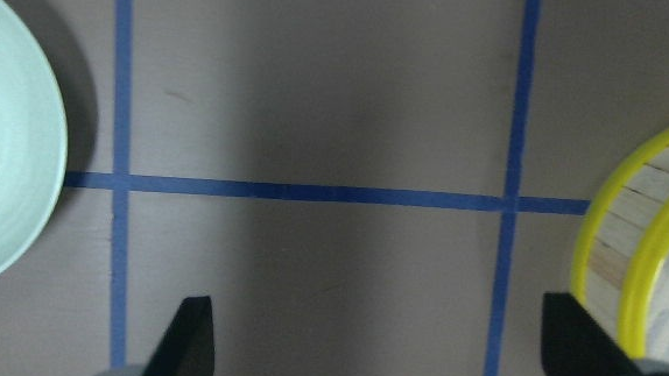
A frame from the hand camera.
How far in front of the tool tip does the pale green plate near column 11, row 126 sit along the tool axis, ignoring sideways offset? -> Only counting the approach direction, the pale green plate near column 11, row 126 is forward of the fingertip plane by 6.4 in.
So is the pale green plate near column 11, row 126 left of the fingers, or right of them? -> To bring the tool in line with the pale green plate near column 11, row 126, nudge it left.
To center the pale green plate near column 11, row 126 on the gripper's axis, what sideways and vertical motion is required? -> Aligning the claw with the pale green plate near column 11, row 126 in the tool frame takes 8.0 in to the left and 1.3 in up.
